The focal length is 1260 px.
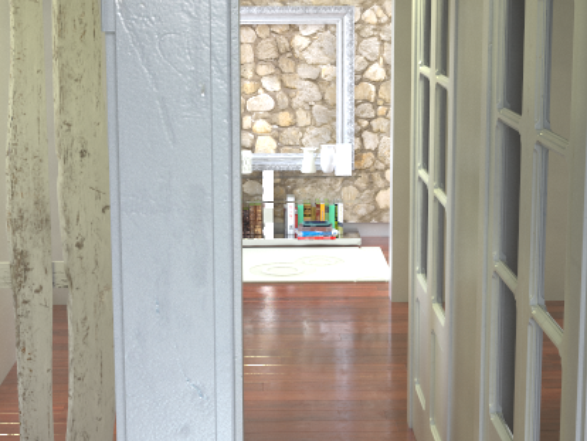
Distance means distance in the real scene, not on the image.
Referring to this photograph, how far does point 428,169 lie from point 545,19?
6.69ft

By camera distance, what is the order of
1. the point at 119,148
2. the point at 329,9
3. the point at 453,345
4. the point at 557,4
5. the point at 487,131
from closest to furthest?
the point at 119,148 → the point at 487,131 → the point at 453,345 → the point at 557,4 → the point at 329,9

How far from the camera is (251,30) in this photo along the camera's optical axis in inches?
377

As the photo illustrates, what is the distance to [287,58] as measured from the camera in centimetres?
962

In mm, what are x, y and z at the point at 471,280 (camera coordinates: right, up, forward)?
(565, -189, 3995)

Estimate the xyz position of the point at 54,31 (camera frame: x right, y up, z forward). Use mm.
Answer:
(-778, 614, 4069)

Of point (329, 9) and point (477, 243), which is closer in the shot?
point (477, 243)

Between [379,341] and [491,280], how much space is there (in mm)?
3437

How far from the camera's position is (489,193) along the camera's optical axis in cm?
366

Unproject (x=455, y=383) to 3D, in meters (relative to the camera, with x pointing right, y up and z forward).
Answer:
(0.56, -0.56, 4.34)

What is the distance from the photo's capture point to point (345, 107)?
31.6 ft

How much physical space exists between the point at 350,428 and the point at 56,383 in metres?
1.59

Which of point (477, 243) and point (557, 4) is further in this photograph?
point (557, 4)

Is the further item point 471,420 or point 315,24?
point 315,24

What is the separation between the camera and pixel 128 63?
4.07 feet

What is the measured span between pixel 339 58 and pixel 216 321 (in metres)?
8.39

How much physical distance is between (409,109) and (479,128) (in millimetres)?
3892

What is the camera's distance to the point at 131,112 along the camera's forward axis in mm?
1250

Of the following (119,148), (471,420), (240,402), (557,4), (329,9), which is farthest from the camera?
(329,9)

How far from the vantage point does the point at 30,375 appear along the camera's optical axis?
4.27 metres

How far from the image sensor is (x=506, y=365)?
150 inches

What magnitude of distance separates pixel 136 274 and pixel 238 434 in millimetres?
213

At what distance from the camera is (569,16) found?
24.9ft
